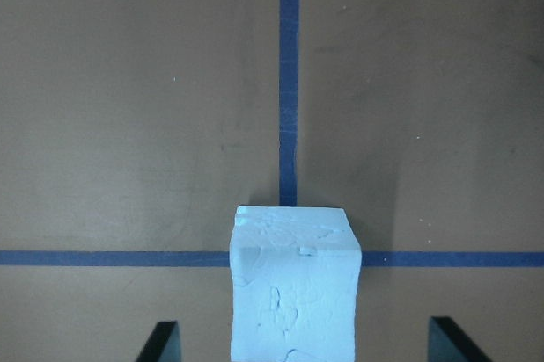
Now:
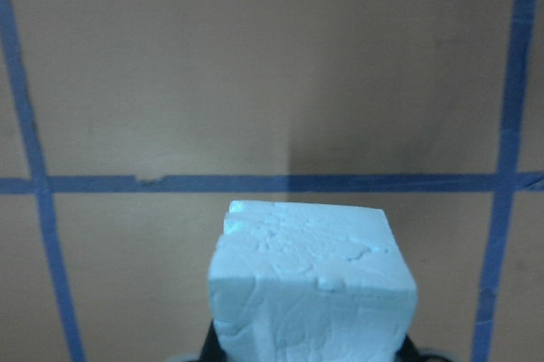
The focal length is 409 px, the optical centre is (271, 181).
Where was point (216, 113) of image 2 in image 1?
[39, 199]
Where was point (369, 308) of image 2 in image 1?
moved
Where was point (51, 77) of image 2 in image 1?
out of view
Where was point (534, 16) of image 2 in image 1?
[293, 130]
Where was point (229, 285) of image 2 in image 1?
moved
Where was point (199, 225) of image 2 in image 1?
[32, 293]
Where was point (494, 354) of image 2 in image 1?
out of view
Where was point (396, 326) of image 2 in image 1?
moved
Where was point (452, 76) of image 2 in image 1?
[233, 174]
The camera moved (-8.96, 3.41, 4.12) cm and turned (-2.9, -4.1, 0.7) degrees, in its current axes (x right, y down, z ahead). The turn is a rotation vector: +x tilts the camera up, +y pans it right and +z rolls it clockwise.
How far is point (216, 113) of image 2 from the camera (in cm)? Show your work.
In image 1: (39, 199)
Lens distortion: small
Corrected for the turn = (39, 199) rotated by (2.9, 4.1, -0.7) degrees = (77, 181)
Disparity in x = 77 − 216 = -139 px
Pixels from centre = 77 − 271 = -194 px
Depth = (focal length × move right − pixels from centre × move ahead) ÷ disparity = (409 × (-8.96) − (-194) × 4.12) ÷ (-139) = (-3664.64 − (-799.28)) ÷ (-139) = -2865.36 ÷ (-139) = 20.6 cm
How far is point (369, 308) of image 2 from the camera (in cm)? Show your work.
In image 1: it moved, so can't triangulate
Depth by eye ≈ 11.5 cm
